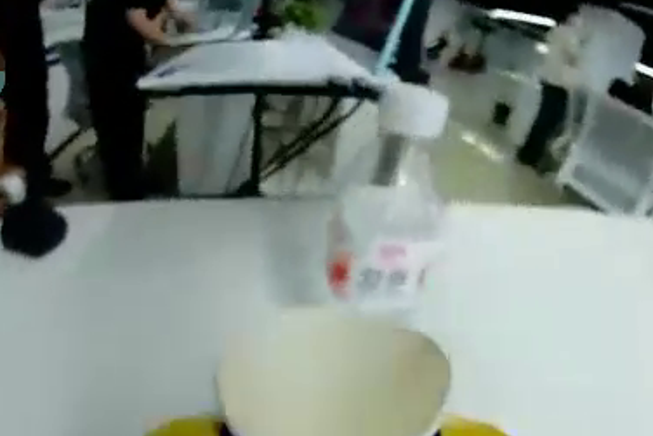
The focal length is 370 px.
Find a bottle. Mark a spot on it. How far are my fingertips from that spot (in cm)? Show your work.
Where the fingertips would meet: pixel (357, 406), depth ≈ 12.8 cm
Bottle: pixel (384, 226), depth ≈ 17.4 cm
Forward = object depth - fingertip depth = 17.4 - 12.8 = 4.6 cm
Right of the fingertips ≈ 1.6 cm
Down from the fingertips ≈ -6.9 cm
Distance = √(forward² + right² + down²) = √(4.6² + 1.6² + (-6.9)²) = 8.4 cm
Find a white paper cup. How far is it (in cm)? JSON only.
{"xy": [334, 395], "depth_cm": 8.5}
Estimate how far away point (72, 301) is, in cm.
25.2
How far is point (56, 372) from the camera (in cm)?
19.8
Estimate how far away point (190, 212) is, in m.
0.374
